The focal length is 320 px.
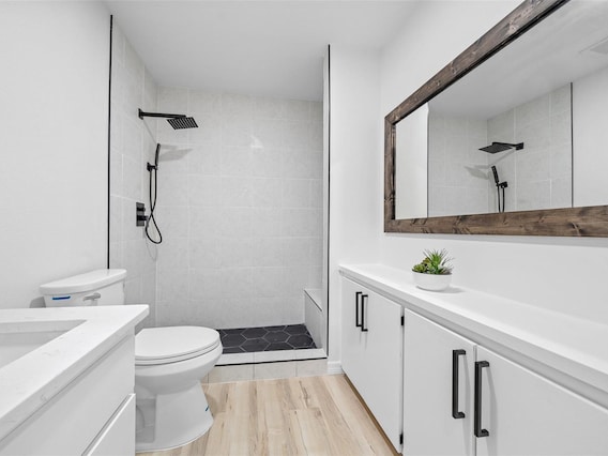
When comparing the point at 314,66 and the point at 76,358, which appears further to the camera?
the point at 314,66

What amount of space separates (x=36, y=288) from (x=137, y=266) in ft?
3.70

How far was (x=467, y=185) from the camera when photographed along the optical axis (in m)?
1.44

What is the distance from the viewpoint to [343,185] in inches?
87.0

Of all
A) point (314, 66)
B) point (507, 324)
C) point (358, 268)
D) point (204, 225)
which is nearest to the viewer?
point (507, 324)

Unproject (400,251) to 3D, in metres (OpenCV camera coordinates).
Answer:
(0.60, 0.14, 1.98)

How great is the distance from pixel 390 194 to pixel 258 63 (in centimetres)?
144

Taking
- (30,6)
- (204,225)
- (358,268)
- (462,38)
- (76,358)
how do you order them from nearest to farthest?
(76,358), (30,6), (462,38), (358,268), (204,225)

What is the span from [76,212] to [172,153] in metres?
1.44

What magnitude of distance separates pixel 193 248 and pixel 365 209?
164 cm

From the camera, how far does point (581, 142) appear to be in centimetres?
94

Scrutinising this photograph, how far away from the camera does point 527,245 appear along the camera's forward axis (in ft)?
3.64

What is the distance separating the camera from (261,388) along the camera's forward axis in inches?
79.1

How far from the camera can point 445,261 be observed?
147cm

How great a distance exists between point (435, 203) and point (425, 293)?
600 mm

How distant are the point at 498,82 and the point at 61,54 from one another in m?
1.88

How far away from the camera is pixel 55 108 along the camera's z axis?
1.39 m

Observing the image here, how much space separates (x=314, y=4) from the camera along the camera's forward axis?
1815mm

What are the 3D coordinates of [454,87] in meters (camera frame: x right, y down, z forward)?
(0.72, -0.68, 1.52)

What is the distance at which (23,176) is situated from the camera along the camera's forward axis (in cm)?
120

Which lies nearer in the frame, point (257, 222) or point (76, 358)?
point (76, 358)

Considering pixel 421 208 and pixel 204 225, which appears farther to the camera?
pixel 204 225

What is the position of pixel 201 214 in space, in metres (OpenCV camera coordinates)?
(-0.94, -0.12, 2.95)
